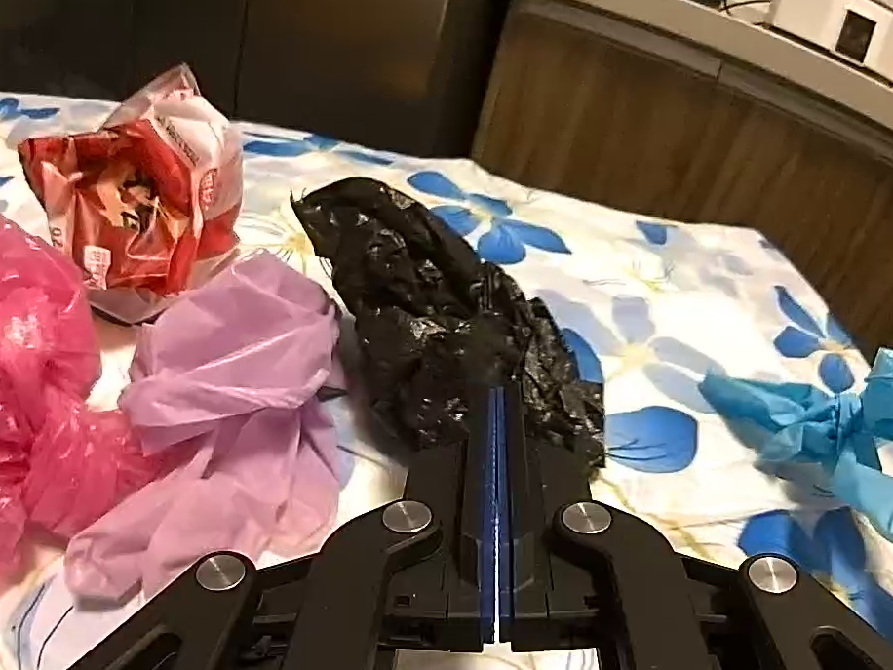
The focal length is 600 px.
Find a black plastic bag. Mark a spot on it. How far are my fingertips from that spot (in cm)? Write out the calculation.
Where the fingertips would meet: pixel (497, 410), depth ≈ 13.1 cm
Black plastic bag: pixel (443, 323), depth ≈ 16.7 cm
Forward = object depth − fingertip depth = 16.7 − 13.1 = 3.6 cm
Right of the fingertips ≈ -1.5 cm
Down from the fingertips ≈ -1.6 cm
Straight-line distance = √(forward² + right² + down²) = √(3.6² + (-1.5)² + (-1.6)²) = 4.2 cm
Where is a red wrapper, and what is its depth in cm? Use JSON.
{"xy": [139, 200], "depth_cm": 18.4}
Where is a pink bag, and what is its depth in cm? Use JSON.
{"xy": [9, 358], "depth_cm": 9.5}
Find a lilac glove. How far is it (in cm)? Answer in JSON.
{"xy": [231, 367], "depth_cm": 13.9}
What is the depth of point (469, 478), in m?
0.091
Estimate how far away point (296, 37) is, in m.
0.822
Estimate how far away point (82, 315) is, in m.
0.120
